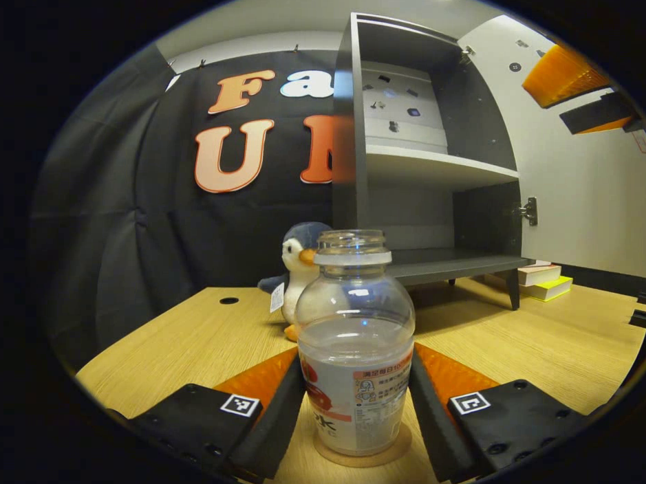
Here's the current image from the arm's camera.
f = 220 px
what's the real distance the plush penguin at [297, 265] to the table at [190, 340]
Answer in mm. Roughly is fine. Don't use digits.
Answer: Two hundred ninety millimetres
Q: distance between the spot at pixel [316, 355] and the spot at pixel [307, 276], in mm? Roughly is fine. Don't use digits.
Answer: Two hundred ninety millimetres
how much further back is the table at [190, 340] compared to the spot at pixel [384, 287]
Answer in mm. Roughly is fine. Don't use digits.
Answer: Two hundred thirty-seven millimetres
